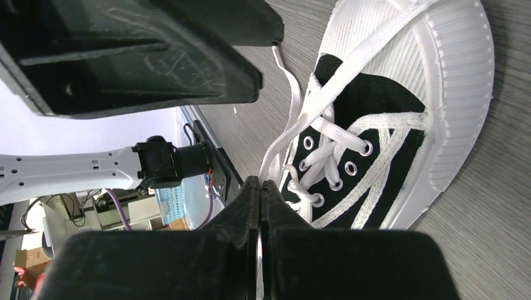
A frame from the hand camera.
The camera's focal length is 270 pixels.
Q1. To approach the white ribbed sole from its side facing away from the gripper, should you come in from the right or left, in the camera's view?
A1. right

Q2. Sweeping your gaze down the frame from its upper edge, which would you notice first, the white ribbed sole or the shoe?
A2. the white ribbed sole

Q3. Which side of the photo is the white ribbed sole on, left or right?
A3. right

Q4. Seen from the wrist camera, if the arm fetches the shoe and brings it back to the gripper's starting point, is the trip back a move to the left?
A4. yes

